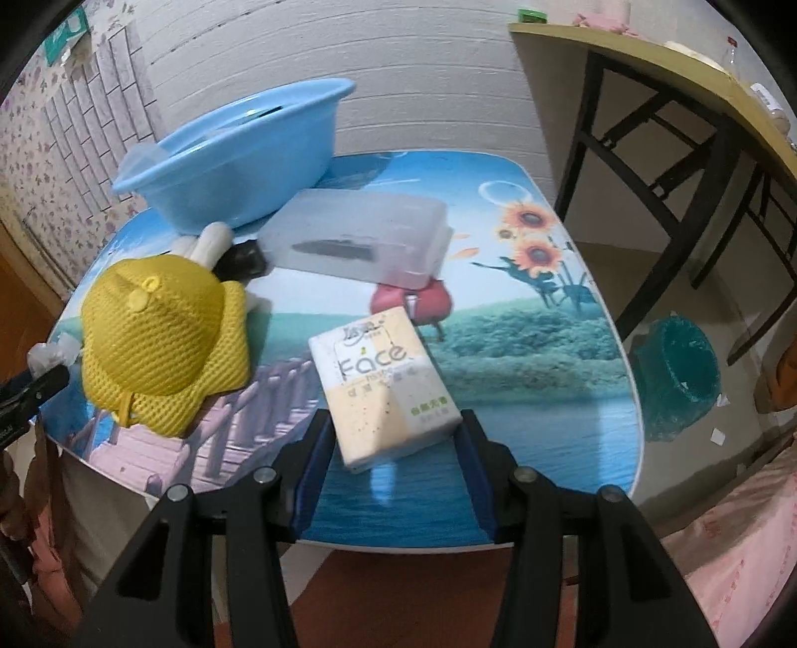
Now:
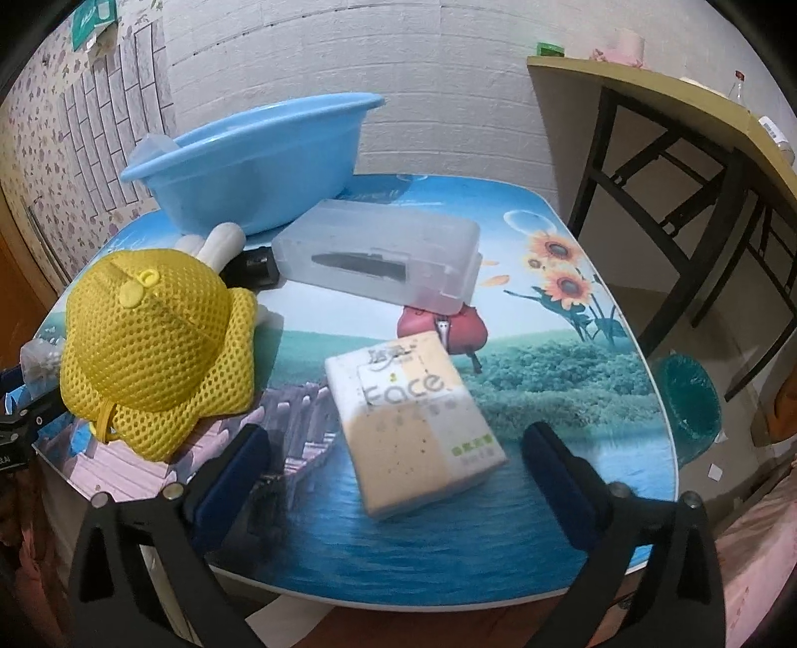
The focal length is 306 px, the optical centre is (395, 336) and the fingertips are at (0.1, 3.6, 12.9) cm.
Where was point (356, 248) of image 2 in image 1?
[329, 235]
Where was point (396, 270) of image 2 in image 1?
[364, 253]
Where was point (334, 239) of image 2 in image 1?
[310, 228]
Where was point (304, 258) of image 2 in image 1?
[285, 247]
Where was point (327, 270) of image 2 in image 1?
[306, 257]
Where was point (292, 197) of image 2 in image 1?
[274, 189]
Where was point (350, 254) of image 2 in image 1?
[324, 242]
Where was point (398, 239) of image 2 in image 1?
[366, 223]
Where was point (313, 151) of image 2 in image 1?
[290, 144]
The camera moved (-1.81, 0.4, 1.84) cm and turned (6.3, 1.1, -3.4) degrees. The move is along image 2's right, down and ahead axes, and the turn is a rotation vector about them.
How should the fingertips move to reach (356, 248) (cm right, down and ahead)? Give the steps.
Match in image 1: (329, 235)
Lens distortion: too large to triangulate
Depth ≈ 15.3 cm
Right of the camera = (x − centre x) × depth / focal length = (356 − 395) × 15.3 / 306 = -2.0 cm
Down from the camera = (y − centre y) × depth / focal length = (248 − 336) × 15.3 / 306 = -4.4 cm
Offset = (right, down, depth) − fingertips = (-2.0, -4.4, 15.3) − (0.1, 3.6, 12.9) = (-2.1, -8.0, 2.4) cm
Between the fingers? no
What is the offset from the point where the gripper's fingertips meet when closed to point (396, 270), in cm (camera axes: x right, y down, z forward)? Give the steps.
Match in image 1: (364, 253)
Lens distortion: small
With the camera's turn undone = (364, 253) rotated by (-6.3, -1.1, 3.4) degrees = (363, 286)
Disparity in x = 363 − 396 = -33 px
Pixels from centre = 363 − 395 = -32 px
Depth = (focal length × move right − pixels from centre × move ahead) / disparity = (306 × (-1.81) − (-32) × 1.84) / (-33) = (-553.86 − (-58.88)) / (-33) = -494.98 / (-33) = 15.0 cm
Right of the camera = (x − centre x) × depth / focal length = (396 − 395) × 15.0 / 306 = 0.0 cm
Down from the camera = (y − centre y) × depth / focal length = (270 − 336) × 15.0 / 306 = -3.2 cm
Offset = (right, down, depth) − fingertips = (0.0, -3.2, 15.0) − (0.1, 3.6, 12.9) = (-0.1, -6.8, 2.1) cm
Between the fingers? no
